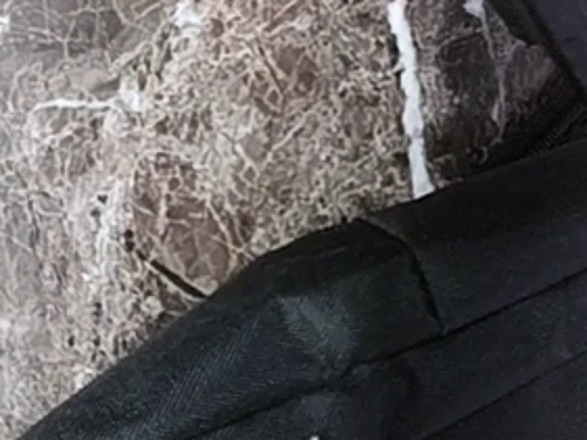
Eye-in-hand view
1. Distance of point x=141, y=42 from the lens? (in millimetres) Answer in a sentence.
The estimated depth of point x=141, y=42 from the camera is 173 mm.
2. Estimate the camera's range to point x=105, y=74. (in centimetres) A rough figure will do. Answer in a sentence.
Along the camera's viewing axis, point x=105, y=74 is 17 cm out.
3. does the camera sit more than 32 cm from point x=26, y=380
no
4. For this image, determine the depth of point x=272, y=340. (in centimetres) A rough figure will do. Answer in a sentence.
The range from the camera to point x=272, y=340 is 12 cm.
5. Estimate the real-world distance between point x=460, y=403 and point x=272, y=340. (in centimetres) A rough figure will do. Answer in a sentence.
Measured point to point, point x=460, y=403 and point x=272, y=340 are 4 cm apart.
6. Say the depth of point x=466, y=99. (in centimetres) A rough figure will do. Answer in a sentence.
The range from the camera to point x=466, y=99 is 19 cm.
